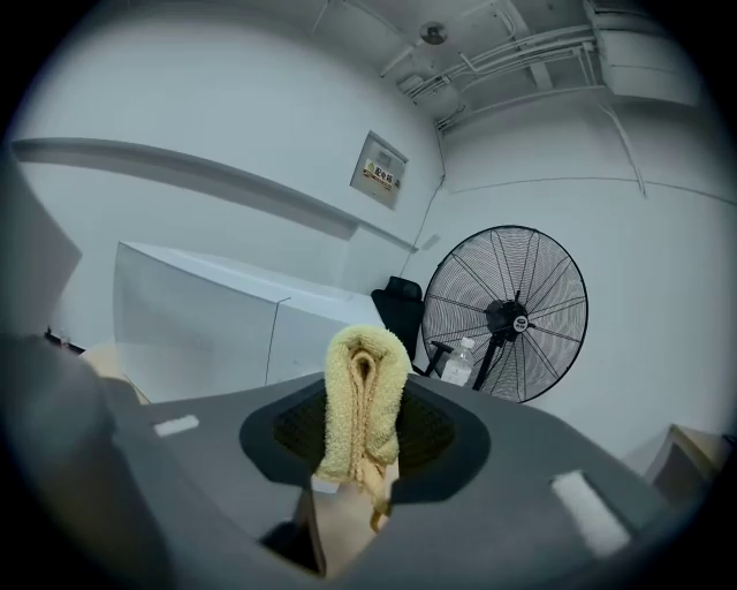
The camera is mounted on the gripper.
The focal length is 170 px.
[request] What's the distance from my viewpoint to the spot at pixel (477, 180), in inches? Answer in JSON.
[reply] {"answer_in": 50.1}
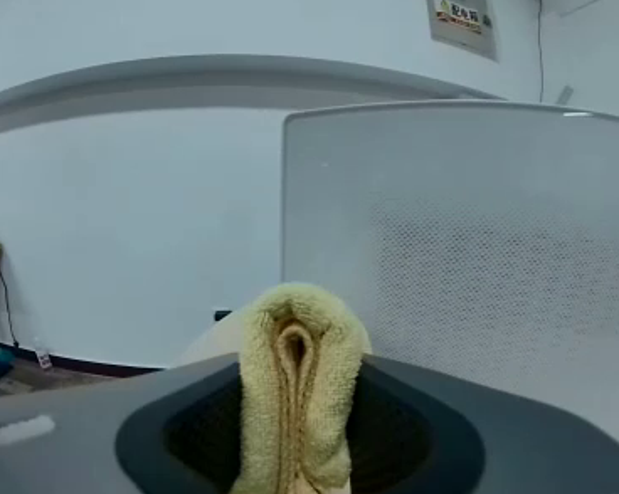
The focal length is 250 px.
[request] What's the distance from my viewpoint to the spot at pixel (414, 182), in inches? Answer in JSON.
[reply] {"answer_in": 4.8}
